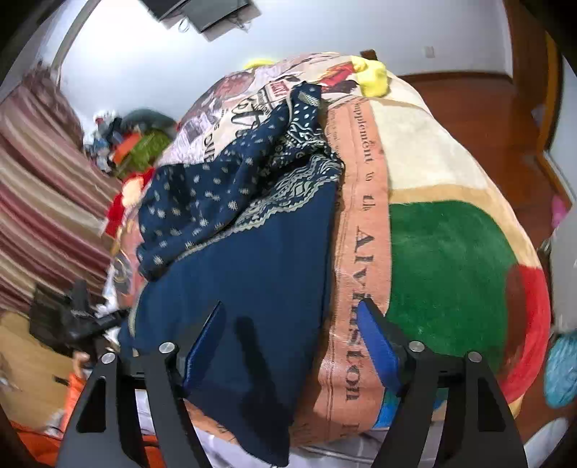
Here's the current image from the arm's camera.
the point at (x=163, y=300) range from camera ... 188 mm.
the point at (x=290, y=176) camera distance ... 275 mm.
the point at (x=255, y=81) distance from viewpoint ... 655 mm.
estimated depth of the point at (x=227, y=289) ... 159 mm.
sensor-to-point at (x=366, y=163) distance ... 227 mm.
